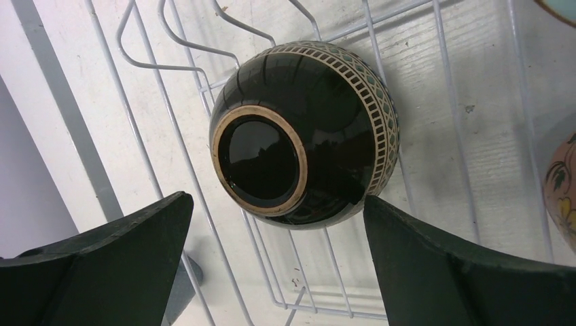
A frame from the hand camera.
Estimate depth: pixel [41, 257]. Report lengths in cm. No need to be exact. Digits only. 7
Estimate depth: pixel [238, 79]. Report lengths in cm. No need to be exact. Digits only. 14
Estimate depth: pixel [248, 24]. Report lengths in cm. No need to be exact. Digits only. 21
Estimate depth: pixel [549, 201]. Report lengths in cm. No need to be exact. Digits only. 13
Estimate depth: pixel [216, 284]. Report lengths in cm. No need to be exact. Digits only. 33
Estimate depth: pixel [259, 58]. Report lengths in cm. No need to be exact. Digits only. 15
